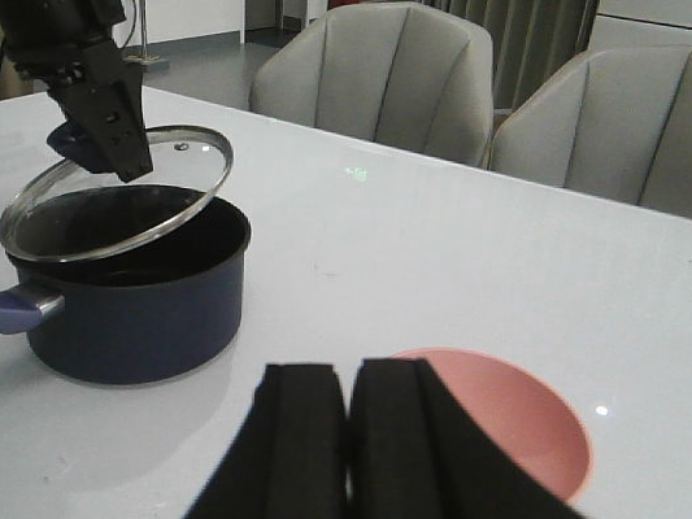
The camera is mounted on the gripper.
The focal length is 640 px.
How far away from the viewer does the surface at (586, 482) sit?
347 millimeters
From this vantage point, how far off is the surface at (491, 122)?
1091 millimeters
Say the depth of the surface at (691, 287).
660 millimeters
